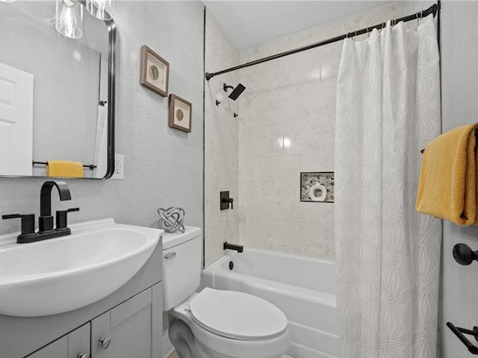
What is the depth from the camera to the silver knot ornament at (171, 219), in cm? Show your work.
Edges: (157, 213), (185, 213)
Physical size across the line of sight ~ 15.3 cm
Size in the image = 185 - 157 = 28 px
Focal length ~ 230 px
Distance from the camera = focal length * physical size / size in the image = 230 * 15.3 / 28 = 125.7 cm
